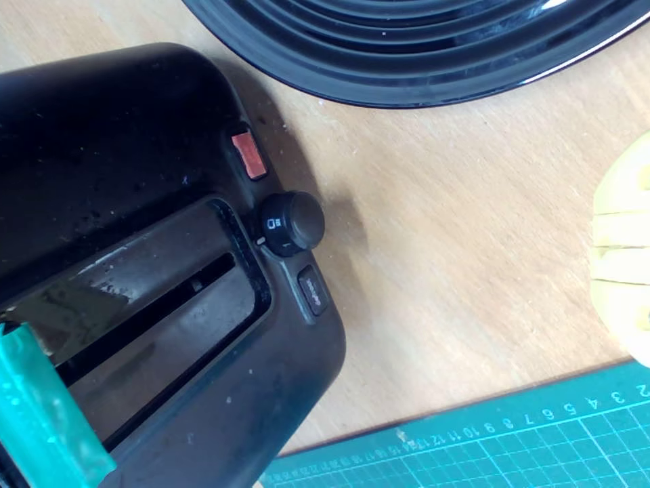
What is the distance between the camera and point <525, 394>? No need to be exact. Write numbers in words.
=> thirteen inches
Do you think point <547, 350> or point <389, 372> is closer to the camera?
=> point <547, 350>
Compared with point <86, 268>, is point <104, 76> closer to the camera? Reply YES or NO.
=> NO
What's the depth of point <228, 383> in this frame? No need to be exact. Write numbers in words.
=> ten inches
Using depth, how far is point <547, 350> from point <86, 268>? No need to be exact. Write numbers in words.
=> ten inches
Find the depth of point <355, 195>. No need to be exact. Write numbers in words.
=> thirteen inches
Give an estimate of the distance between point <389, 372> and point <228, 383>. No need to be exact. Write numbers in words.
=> six inches
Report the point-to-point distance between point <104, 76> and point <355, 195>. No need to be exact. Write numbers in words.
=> six inches
